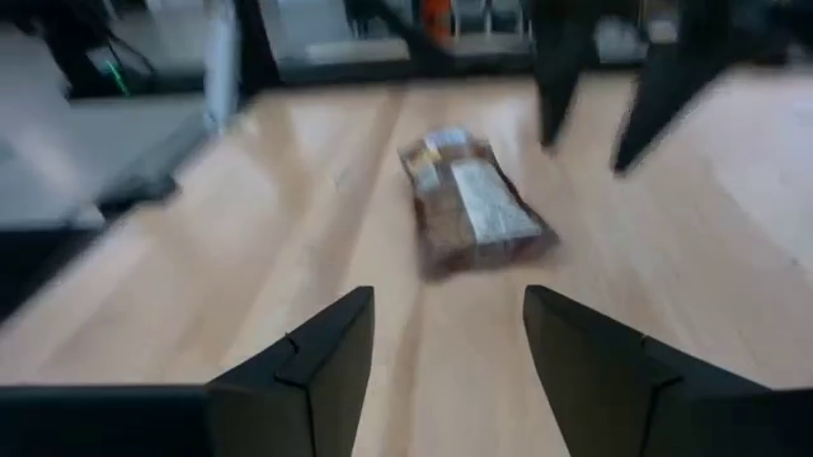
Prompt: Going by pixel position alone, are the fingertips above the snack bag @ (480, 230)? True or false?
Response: false

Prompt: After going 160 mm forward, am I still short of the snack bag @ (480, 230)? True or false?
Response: false

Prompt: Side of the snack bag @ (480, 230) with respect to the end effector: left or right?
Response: right

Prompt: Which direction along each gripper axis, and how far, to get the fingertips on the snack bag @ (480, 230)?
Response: right: 30 mm; down: 26 mm; forward: 122 mm

